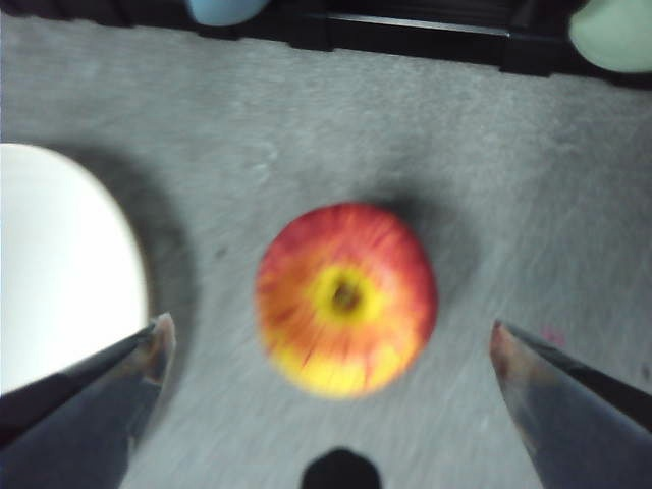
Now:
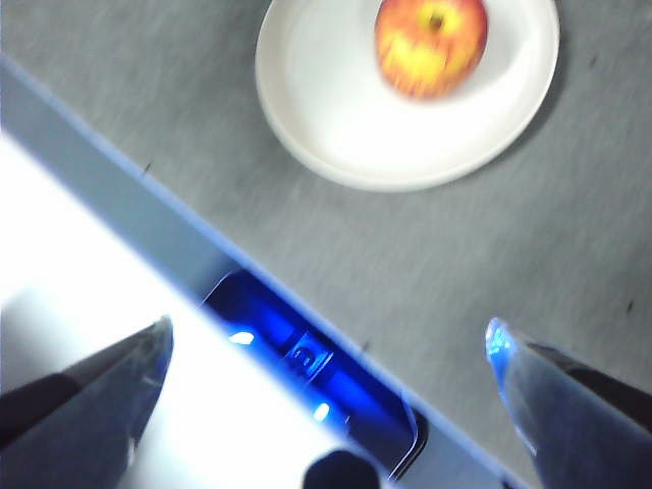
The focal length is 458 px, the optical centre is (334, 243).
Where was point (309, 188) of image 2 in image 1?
out of view
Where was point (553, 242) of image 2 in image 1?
out of view
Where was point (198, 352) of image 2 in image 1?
out of view
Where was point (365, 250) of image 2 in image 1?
out of view
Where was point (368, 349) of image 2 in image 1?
out of view
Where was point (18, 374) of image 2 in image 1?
out of view
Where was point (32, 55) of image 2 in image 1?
out of view
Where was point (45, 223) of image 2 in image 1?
out of view
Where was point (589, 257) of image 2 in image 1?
out of view
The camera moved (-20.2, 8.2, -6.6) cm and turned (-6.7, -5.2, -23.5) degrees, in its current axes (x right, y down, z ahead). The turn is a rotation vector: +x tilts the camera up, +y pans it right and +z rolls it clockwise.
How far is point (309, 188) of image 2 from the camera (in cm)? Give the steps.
Same point in image 1: out of view, so can't triangulate
Depth by eye ≈ 33.1 cm
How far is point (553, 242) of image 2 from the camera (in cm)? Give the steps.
Same point in image 1: out of view, so can't triangulate
Depth by eye ≈ 29.2 cm
